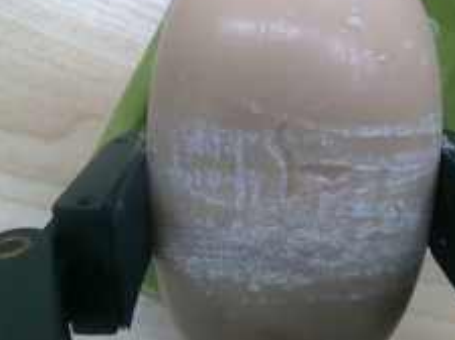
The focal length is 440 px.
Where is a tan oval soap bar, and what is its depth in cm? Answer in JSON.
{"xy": [294, 134], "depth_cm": 7.0}
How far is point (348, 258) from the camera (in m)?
0.076
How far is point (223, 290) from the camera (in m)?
0.078
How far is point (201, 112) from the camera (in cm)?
7.1
